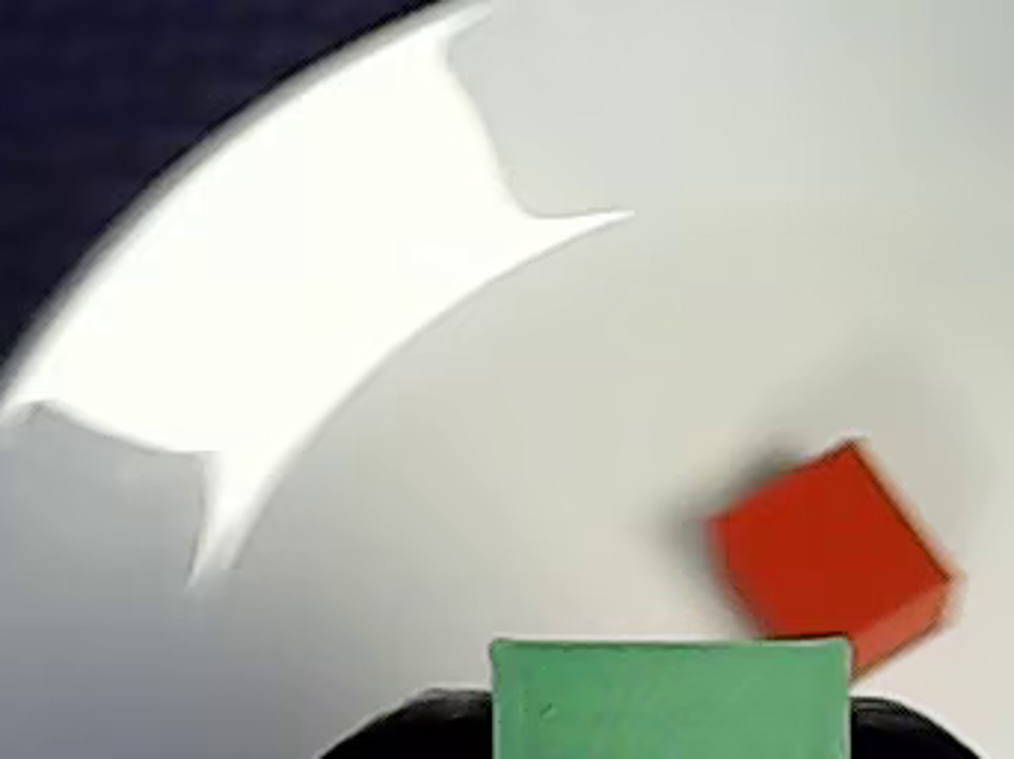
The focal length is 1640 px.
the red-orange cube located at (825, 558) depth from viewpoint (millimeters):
202
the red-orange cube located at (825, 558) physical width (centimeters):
2.4
